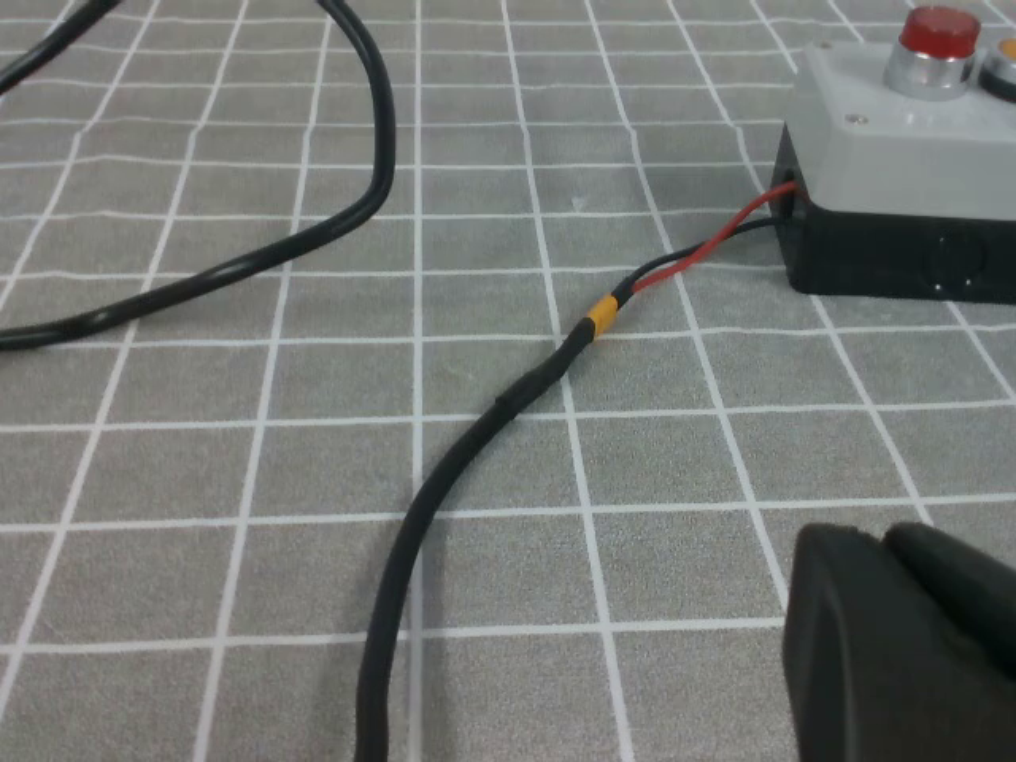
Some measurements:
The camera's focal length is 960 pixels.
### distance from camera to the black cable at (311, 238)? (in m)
0.309 m.

